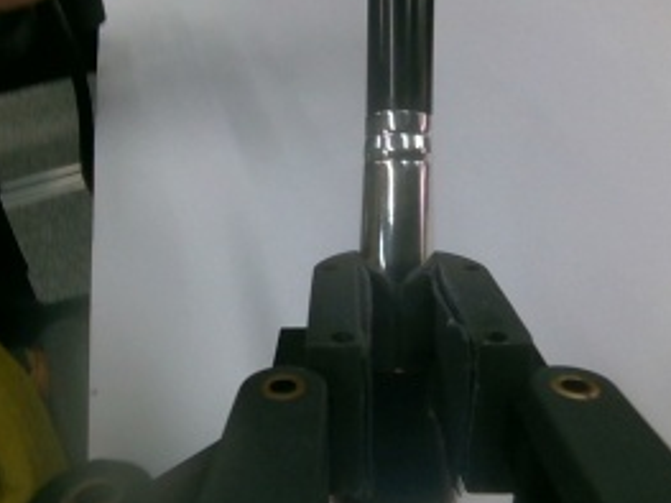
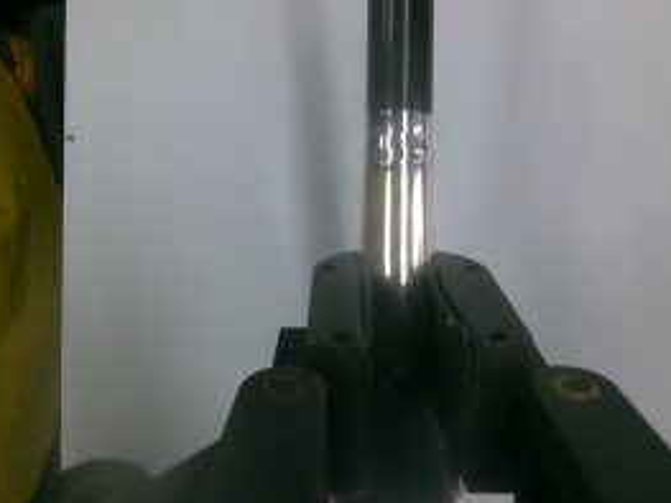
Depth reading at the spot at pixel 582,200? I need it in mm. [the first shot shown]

Approximately 276 mm

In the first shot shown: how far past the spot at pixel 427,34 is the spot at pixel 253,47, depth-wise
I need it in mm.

Approximately 317 mm

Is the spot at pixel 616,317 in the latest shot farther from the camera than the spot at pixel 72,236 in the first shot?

No

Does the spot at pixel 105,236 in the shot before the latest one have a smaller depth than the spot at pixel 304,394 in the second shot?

No

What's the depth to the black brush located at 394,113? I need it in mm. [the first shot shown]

Approximately 83 mm

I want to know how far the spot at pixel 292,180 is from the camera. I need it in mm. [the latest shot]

Approximately 171 mm

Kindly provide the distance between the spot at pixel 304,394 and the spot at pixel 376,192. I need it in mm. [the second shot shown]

Approximately 34 mm

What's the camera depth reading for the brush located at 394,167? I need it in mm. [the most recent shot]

Approximately 83 mm

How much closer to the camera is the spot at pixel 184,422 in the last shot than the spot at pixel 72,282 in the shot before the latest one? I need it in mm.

1064 mm

